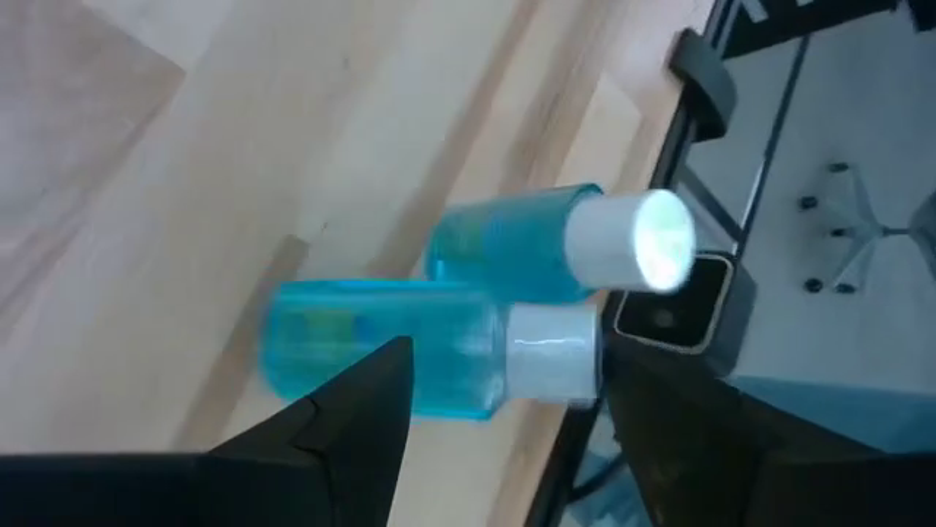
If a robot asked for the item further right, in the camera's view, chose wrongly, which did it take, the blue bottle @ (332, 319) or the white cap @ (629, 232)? the blue bottle
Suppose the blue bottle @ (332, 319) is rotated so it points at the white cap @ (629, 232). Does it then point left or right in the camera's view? right
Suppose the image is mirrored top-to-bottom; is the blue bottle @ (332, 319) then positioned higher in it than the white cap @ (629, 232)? yes
